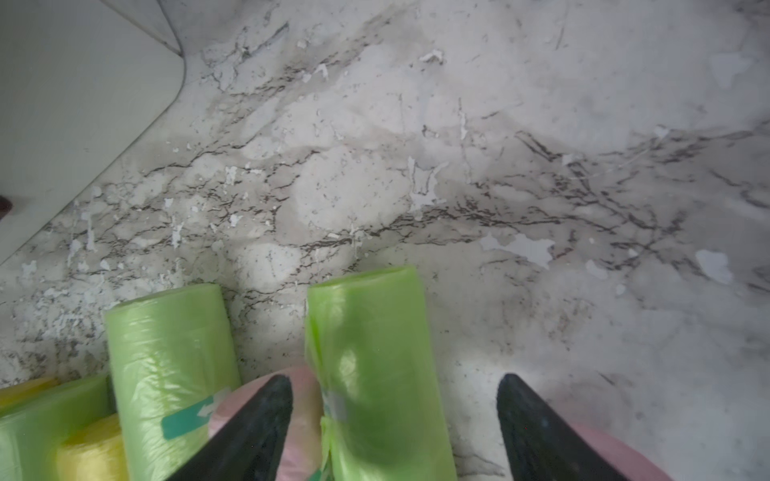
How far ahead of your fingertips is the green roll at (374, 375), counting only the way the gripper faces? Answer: Approx. 0.6 cm.
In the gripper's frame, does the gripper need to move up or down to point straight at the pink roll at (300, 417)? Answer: Down.
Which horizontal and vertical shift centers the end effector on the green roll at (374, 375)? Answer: 0.5 cm to the left / 0.0 cm up.
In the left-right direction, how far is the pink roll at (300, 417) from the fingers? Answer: 3.9 cm to the left.
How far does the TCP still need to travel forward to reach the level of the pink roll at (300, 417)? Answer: Approx. 1.1 cm.
